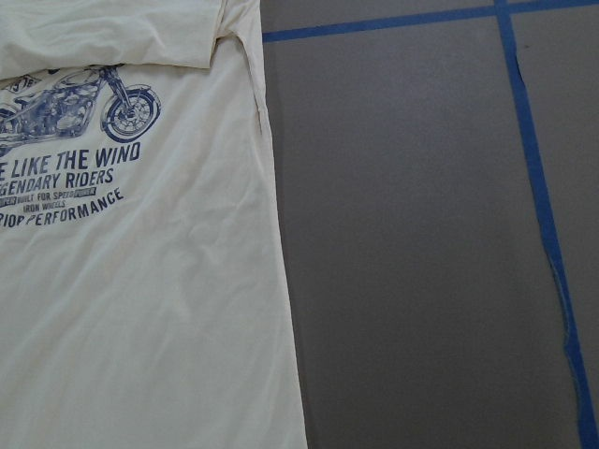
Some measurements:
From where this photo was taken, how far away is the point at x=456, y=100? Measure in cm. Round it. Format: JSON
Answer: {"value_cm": 32}
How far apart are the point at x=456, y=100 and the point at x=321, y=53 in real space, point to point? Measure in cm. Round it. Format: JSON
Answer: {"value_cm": 11}
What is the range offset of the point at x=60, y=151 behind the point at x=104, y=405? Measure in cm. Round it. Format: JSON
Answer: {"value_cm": 7}
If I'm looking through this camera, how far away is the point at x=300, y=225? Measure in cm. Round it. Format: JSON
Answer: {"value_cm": 30}
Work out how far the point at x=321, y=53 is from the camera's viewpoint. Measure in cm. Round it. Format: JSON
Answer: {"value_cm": 35}
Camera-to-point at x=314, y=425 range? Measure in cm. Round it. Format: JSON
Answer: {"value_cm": 26}
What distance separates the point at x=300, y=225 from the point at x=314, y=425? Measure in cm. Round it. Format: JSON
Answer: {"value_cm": 13}
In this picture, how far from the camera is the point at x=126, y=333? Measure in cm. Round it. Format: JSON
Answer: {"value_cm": 29}
